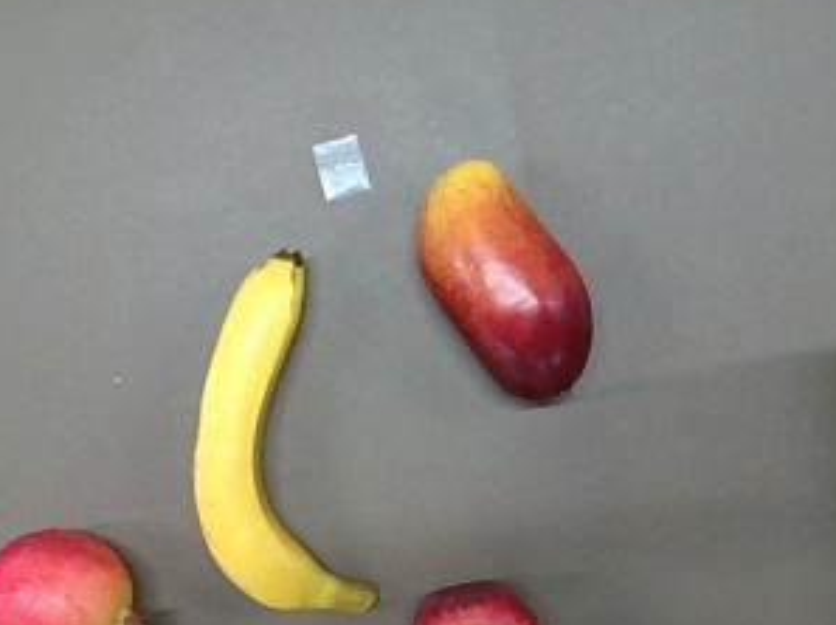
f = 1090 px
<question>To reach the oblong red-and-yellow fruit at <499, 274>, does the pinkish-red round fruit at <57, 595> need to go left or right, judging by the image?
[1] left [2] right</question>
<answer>2</answer>
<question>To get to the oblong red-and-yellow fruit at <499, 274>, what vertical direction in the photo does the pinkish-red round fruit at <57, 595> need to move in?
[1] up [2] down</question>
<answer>1</answer>
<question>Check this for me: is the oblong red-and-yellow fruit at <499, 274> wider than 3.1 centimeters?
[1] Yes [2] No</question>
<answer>1</answer>
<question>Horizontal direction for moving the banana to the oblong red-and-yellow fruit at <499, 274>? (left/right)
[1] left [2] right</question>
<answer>2</answer>
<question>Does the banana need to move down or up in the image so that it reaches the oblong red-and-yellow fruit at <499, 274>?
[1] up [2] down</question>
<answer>1</answer>
